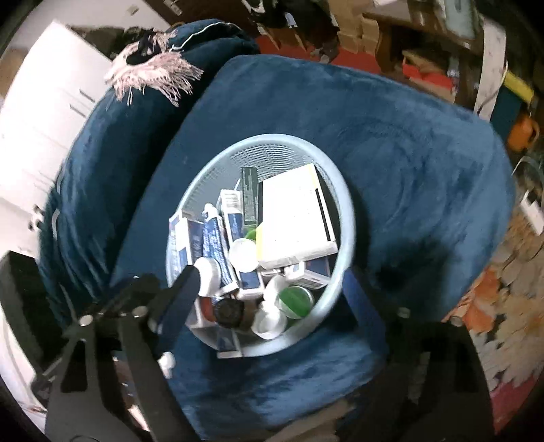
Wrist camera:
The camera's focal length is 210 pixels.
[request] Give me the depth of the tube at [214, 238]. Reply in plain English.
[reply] Looking through the camera, the tube at [214, 238] is about 0.211 m away.
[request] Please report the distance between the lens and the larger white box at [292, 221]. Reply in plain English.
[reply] Looking through the camera, the larger white box at [292, 221] is about 0.177 m away.
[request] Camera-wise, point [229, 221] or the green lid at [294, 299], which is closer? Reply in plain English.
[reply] From the camera's viewpoint, the closer of point [229, 221] and the green lid at [294, 299] is the green lid at [294, 299].
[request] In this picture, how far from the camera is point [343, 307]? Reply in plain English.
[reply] Point [343, 307] sits 0.204 m from the camera.
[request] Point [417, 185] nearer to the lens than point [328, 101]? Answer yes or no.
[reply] yes
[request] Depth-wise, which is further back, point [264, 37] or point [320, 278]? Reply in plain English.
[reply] Between point [264, 37] and point [320, 278], the object deeper in the scene is point [264, 37].
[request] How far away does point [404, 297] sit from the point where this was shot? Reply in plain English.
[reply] Point [404, 297] is at a depth of 0.174 m.
